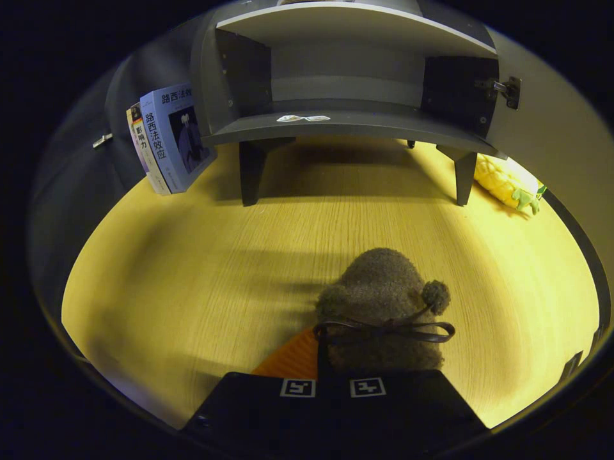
Estimate the camera's range to point 365,173. Answer in inches. -> 13.0 in
Estimate the camera's range to the fuzzy shoe at 382,306. Answer in inches. -> 4.5 in
Estimate the camera's range to the table at 177,268. Answer in inches. -> 8.9 in
Estimate the camera's range to the open shoe cabinet at 343,121. Answer in inches. -> 7.6 in
Estimate the camera's range to point 410,147. Answer in inches. -> 16.0 in
Estimate the camera's range to point 289,244. Answer in inches. -> 9.4 in
